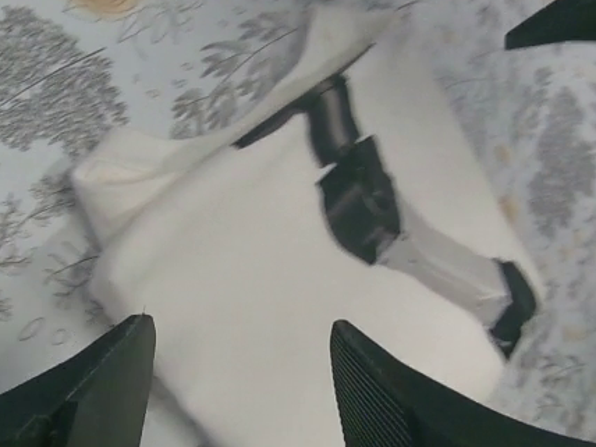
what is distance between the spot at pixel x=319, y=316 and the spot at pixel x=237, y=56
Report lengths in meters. 0.136 meters
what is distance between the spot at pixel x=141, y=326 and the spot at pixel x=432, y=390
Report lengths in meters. 0.073 meters
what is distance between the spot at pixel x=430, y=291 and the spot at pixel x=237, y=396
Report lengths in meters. 0.132 meters
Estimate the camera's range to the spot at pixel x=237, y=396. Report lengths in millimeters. 228 millimeters
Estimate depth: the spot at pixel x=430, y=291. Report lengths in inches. 12.1 inches
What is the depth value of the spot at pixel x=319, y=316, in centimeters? 26.0 centimeters
